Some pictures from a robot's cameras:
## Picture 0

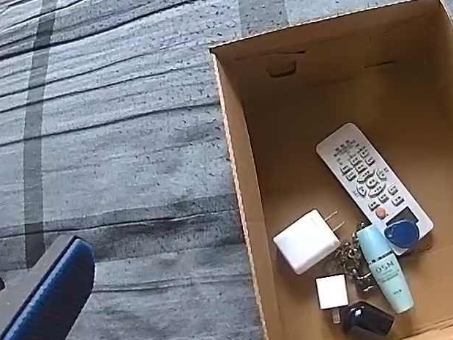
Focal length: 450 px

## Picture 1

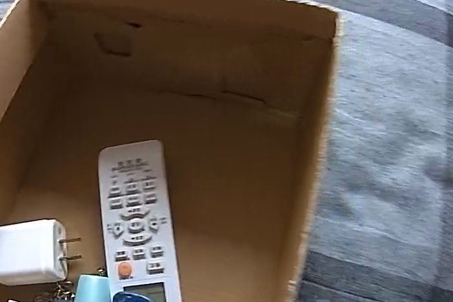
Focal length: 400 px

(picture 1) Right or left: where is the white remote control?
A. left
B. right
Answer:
A
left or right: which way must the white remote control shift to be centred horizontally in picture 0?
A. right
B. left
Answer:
B
